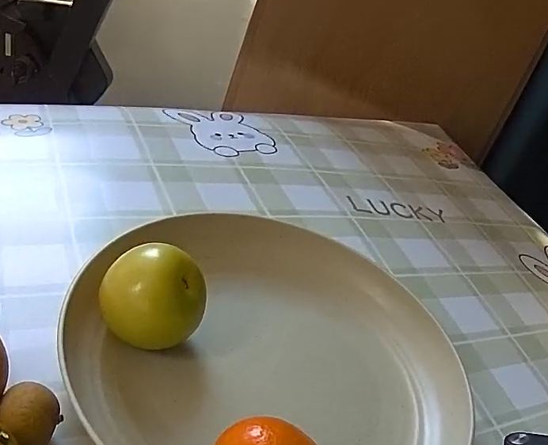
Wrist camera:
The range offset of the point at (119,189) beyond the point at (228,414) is 12.1cm.
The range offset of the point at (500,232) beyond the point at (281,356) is 20.3cm.
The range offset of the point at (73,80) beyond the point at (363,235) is 59.8cm.
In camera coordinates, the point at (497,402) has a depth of 31.0cm.
